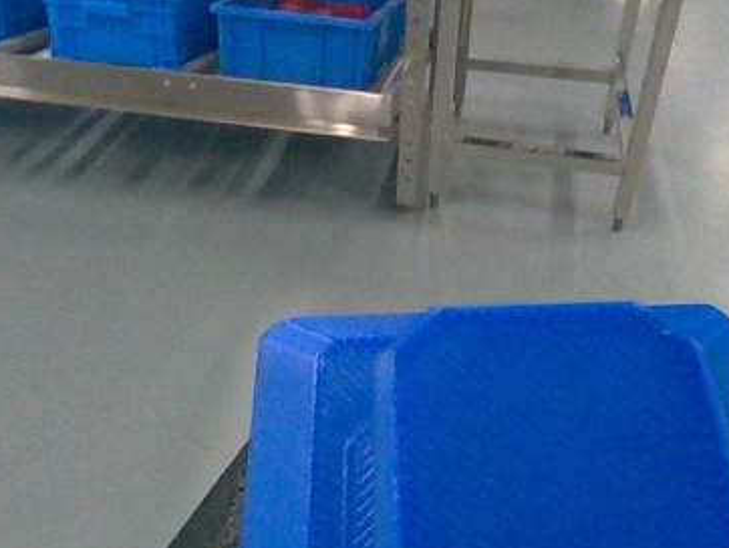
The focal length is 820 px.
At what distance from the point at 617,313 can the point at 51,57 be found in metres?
1.986

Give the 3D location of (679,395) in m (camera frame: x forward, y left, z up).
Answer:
(0.066, -0.026, -0.010)

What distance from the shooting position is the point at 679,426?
0.211 feet

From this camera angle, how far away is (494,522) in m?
0.061

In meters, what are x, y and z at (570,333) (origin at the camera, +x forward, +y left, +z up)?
(0.068, -0.018, -0.005)

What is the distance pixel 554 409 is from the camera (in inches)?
2.56

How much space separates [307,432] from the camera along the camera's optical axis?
69mm

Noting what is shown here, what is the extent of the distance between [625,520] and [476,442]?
0.50 inches

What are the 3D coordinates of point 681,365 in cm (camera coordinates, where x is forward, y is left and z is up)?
(6.7, -2.7, -0.8)

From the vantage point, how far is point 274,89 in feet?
5.831

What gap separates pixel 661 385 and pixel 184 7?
6.300 ft

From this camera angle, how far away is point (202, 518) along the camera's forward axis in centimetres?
7.5

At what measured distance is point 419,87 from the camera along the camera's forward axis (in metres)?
1.855

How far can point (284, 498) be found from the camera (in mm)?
67

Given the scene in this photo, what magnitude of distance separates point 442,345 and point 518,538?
17 mm

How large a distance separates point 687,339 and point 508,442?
0.061ft

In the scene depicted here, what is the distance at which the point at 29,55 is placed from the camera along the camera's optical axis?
1.866 meters
